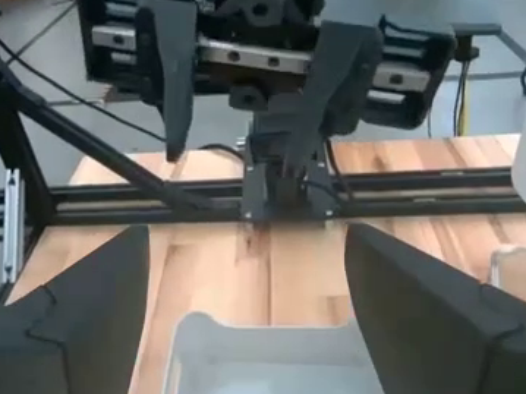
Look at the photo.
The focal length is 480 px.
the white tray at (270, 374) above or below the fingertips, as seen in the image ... below
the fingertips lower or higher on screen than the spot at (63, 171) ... lower
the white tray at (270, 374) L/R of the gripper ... right
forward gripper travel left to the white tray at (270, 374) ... 26.9 cm
